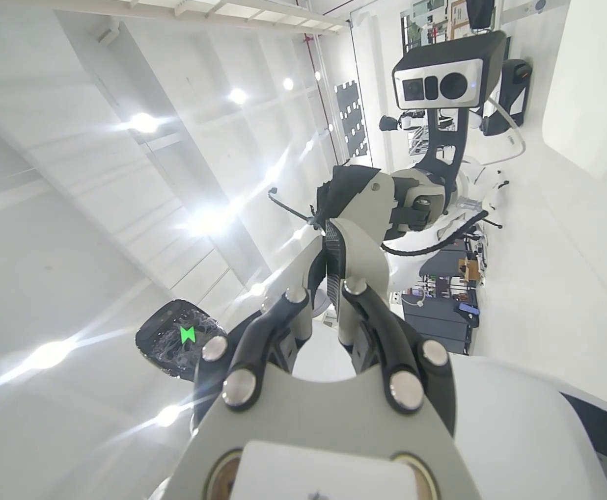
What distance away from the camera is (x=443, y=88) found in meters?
0.14

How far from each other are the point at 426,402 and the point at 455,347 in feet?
18.55

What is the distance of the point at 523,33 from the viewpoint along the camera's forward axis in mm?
1759

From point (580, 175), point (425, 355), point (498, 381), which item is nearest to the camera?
point (425, 355)

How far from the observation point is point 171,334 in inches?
24.65

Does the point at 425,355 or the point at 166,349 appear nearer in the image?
the point at 425,355

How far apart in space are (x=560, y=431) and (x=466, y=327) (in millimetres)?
4988

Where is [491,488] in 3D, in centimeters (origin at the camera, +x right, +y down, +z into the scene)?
(21.1, 26.4, 24.3)

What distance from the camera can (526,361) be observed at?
208.9cm

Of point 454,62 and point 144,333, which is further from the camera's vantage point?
point 144,333

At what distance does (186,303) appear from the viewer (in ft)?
2.23

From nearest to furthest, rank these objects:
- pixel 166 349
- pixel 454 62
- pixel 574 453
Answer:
1. pixel 454 62
2. pixel 574 453
3. pixel 166 349

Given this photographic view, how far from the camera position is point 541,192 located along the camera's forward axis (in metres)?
1.68

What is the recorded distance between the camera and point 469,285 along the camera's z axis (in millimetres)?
3772

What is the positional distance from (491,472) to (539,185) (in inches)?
99.41

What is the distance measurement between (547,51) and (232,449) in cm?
292.6

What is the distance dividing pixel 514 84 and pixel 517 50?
0.57 meters

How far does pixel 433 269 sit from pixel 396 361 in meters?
4.61

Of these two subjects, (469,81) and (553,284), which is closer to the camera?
(469,81)

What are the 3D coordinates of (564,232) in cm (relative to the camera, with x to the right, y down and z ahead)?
(193.2, -13.1, 142.8)

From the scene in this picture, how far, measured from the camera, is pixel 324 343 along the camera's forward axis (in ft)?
1.48

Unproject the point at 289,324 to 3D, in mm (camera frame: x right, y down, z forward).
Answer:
(-4, 26, 83)

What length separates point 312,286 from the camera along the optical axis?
4.13 inches
